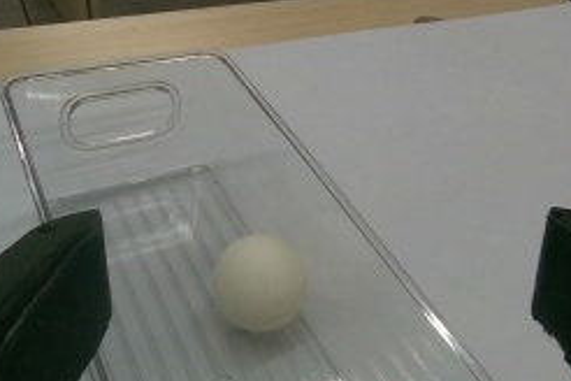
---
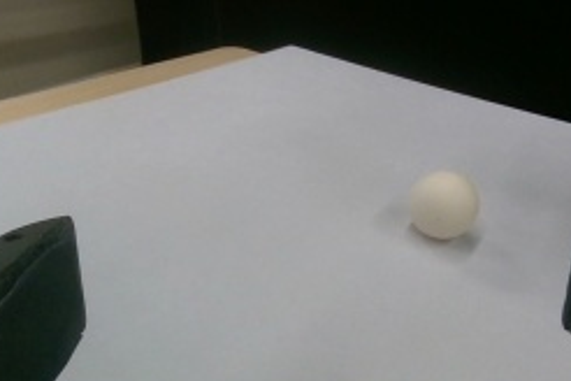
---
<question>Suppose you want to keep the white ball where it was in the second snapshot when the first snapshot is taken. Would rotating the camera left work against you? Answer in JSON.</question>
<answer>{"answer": "no"}</answer>
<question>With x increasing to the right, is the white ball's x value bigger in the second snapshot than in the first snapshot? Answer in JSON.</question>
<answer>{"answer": "yes"}</answer>
